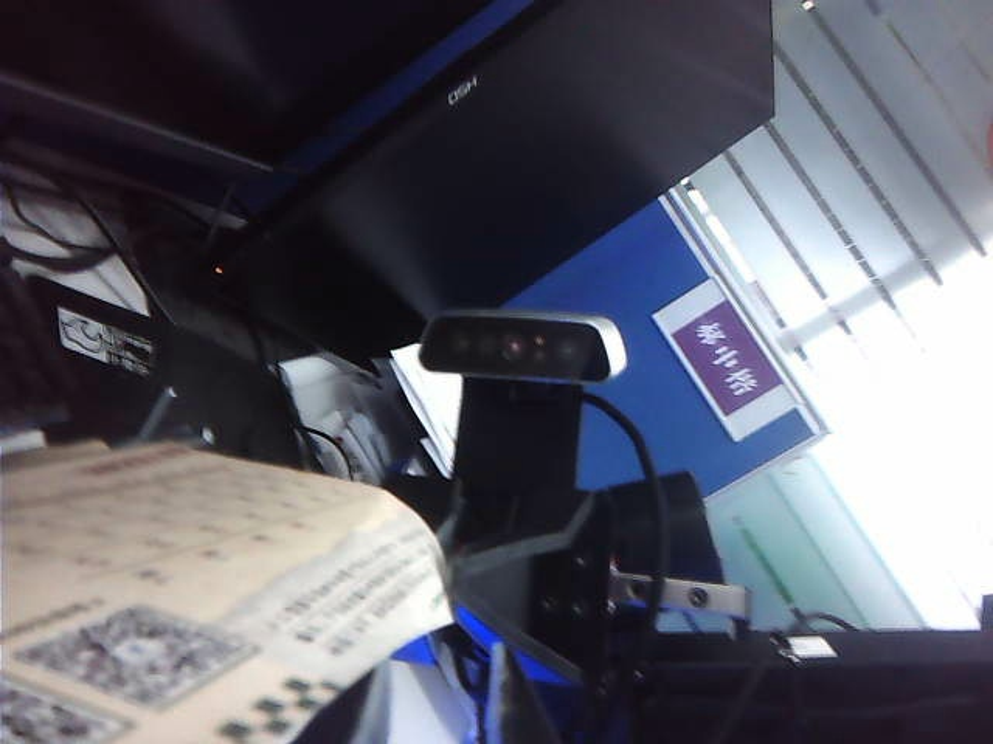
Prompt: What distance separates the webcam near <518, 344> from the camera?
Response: Close to 0.263 m.

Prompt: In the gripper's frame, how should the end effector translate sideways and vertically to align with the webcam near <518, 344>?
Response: To center the webcam near <518, 344> on the tool axis, the gripper moves 0.011 m right and 0.038 m down.

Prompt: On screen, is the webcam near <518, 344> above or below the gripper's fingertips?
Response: The webcam near <518, 344> appears above the gripper's fingertips in the 2D image.

